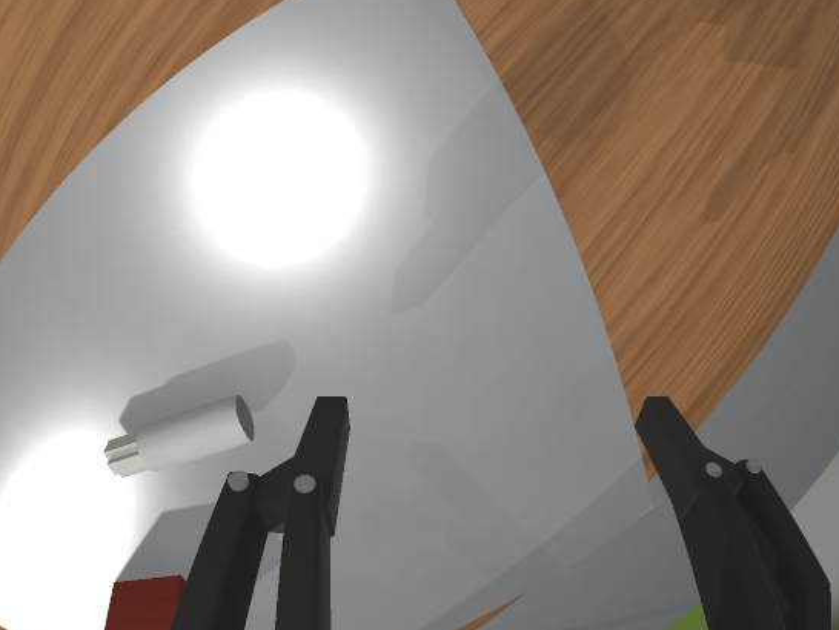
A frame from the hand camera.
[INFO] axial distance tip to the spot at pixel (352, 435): 1.9 cm
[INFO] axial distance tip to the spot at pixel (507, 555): 2.6 cm
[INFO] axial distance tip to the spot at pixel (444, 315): 3.0 cm
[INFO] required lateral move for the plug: left
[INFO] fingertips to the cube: 17.2 cm
